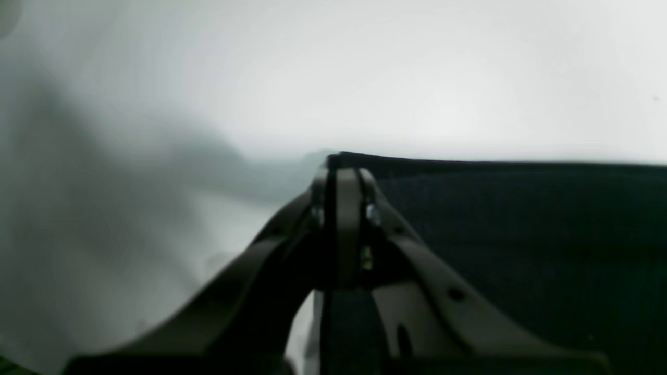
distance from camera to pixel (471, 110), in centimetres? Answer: Approximately 21.3 cm
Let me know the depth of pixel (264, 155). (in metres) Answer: Approximately 0.230 m
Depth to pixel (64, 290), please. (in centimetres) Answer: Approximately 25.4 cm
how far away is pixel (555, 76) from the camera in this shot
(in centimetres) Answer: Approximately 20.4 cm
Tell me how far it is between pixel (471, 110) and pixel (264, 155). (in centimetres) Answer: Approximately 16.4 cm
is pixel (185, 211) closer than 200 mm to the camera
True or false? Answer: False
